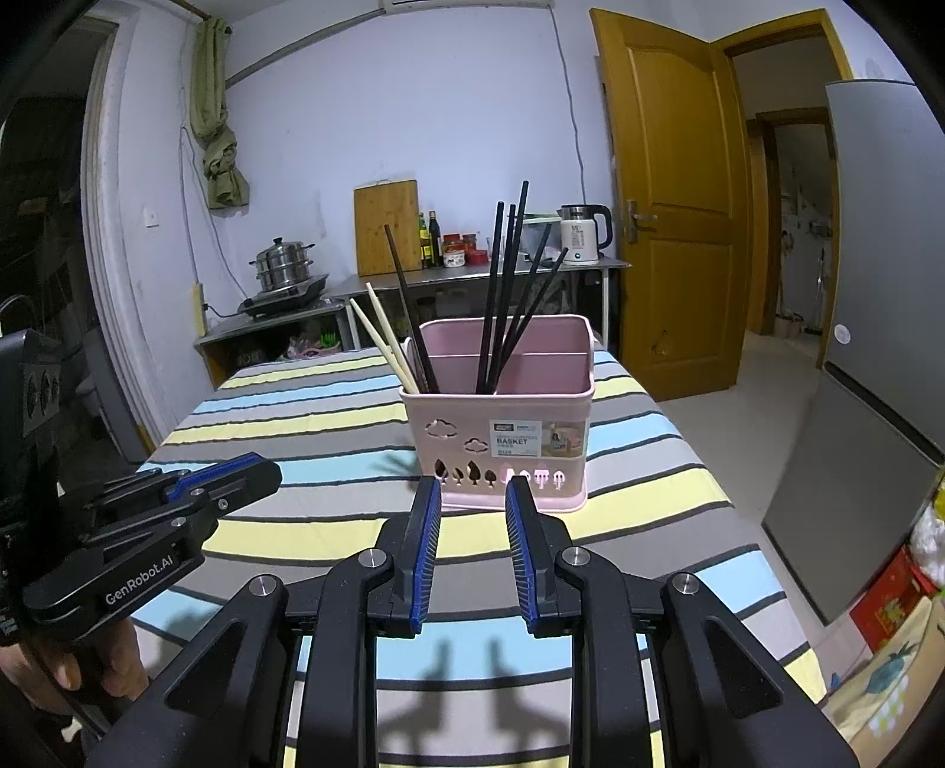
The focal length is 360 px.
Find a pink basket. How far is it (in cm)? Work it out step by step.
Pixel: (473, 441)
Edges: (407, 413), (589, 413)
Apparent span = 589 − 407 = 182 px
Actual span ≈ 13.6 cm
Depth = focal length × actual span / apparent span = 360 × 13.6 / 182 = 26.9 cm
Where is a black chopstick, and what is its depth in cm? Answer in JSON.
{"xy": [421, 353], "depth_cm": 29.7}
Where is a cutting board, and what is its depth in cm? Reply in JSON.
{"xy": [391, 204], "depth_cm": 148.1}
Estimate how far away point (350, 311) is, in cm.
130.5
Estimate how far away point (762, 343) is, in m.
2.250
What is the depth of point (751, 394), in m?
1.648
